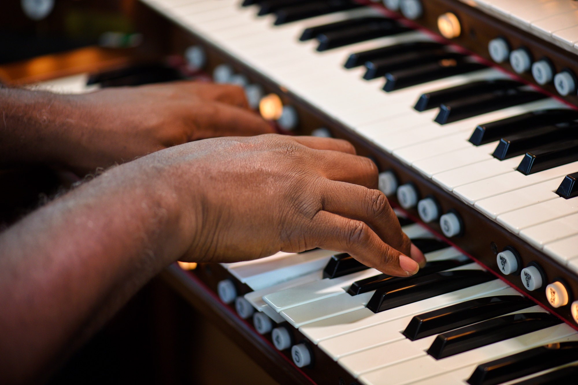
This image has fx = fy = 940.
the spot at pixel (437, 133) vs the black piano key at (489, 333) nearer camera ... black piano key at (489, 333)
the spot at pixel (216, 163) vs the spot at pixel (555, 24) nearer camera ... spot at pixel (216, 163)
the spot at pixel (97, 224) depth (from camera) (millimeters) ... 517
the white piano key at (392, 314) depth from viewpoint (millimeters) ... 594
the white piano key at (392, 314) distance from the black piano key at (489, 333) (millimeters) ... 62
